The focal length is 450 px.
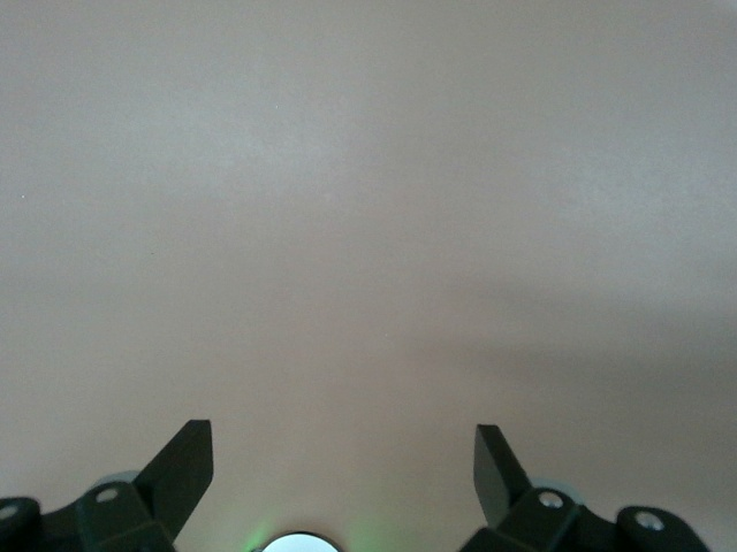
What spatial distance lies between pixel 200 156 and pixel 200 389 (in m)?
0.339

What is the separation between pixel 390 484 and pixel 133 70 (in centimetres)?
69.8

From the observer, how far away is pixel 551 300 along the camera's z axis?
2.058 feet

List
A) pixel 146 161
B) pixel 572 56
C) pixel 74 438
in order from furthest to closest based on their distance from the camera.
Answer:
pixel 74 438 > pixel 146 161 > pixel 572 56

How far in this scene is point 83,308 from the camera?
2.141ft

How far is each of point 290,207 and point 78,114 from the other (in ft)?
1.044

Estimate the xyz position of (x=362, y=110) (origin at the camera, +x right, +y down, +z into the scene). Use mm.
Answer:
(-13, -228, 596)

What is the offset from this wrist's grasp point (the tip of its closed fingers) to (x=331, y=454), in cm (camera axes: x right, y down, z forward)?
(-5.2, 20.2, 51.2)

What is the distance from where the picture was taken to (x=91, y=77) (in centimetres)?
60.1

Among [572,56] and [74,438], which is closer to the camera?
[572,56]

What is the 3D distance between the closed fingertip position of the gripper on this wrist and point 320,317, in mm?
483

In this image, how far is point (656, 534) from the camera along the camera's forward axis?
3.62 inches

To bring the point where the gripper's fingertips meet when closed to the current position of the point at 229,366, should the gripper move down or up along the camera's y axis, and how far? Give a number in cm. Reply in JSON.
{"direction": "down", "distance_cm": 6.4}

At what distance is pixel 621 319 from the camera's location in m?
0.628

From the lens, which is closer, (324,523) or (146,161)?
(146,161)

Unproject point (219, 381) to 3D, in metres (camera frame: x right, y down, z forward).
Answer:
(-0.228, 0.150, 0.663)

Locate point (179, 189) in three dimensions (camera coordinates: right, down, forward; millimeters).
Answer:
(-270, -128, 620)

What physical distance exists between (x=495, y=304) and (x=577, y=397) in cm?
18.6

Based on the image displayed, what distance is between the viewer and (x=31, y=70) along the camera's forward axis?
1.976ft

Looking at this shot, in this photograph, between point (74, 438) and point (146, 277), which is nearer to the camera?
point (146, 277)

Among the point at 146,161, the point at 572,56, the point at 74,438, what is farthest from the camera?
the point at 74,438

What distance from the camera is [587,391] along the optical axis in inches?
25.43

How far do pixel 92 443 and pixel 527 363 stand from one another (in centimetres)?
67.3

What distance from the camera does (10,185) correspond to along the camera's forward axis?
24.71 inches

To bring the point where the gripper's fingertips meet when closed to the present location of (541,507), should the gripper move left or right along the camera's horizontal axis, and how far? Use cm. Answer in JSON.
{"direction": "right", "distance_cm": 4.9}

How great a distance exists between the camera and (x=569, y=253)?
2.022 ft

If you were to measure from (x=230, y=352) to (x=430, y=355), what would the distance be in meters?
0.292
